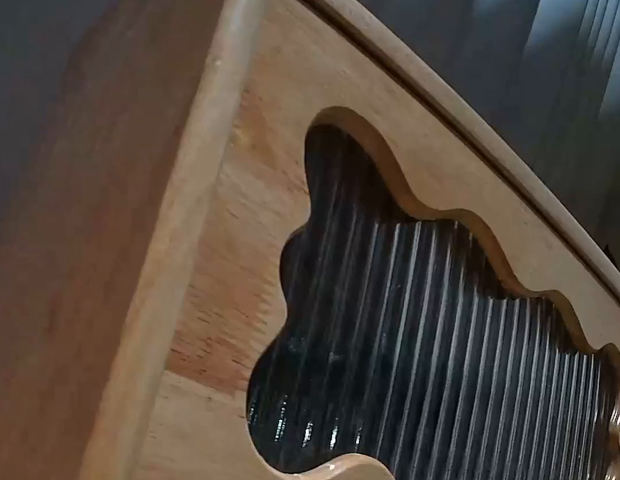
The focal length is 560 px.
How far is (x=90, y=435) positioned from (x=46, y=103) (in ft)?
3.173

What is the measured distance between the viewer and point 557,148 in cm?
176.3

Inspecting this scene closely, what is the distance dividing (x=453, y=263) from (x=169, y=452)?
0.169m

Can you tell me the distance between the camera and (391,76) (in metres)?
0.251

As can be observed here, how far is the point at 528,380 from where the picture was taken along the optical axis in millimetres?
300

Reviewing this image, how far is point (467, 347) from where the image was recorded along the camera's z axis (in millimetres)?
269

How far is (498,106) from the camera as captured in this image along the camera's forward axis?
5.288 feet

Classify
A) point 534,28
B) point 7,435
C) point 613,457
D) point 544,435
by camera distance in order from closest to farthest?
point 7,435 → point 544,435 → point 613,457 → point 534,28

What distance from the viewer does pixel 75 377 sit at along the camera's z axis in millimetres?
135

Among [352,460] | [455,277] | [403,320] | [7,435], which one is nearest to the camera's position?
[7,435]

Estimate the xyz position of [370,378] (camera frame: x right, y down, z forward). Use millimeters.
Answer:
(25, 52, 221)

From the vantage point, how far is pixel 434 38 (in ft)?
4.860

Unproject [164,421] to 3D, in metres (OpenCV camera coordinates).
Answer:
(-0.038, 0.049, 0.145)

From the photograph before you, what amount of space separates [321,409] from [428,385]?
0.213 ft

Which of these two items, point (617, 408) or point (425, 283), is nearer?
point (425, 283)

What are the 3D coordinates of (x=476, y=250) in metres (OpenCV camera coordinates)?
(0.078, 0.004, 0.285)

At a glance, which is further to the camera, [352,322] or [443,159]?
[443,159]

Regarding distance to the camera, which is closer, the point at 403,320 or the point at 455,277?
the point at 403,320

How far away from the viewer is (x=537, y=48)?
1.683m

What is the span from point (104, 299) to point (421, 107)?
16.9 centimetres

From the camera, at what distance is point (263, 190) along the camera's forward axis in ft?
0.617

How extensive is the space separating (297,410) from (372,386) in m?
0.041

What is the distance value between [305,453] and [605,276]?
0.256 m
